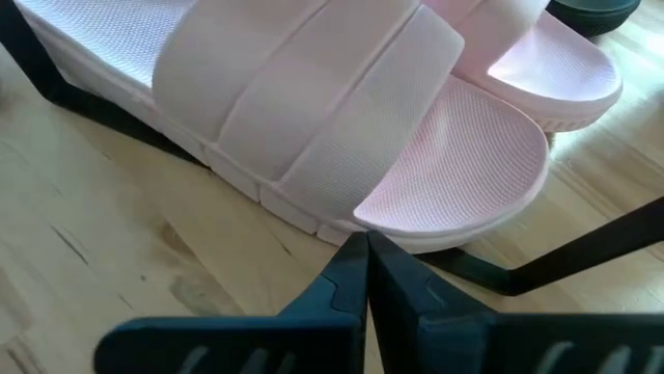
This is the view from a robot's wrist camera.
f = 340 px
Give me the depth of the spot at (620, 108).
21.0 cm
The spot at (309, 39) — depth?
9.7 cm
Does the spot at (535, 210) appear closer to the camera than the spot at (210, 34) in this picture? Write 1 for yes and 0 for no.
0
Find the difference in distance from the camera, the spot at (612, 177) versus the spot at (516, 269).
4.5 cm
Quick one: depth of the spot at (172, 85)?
10.6 cm
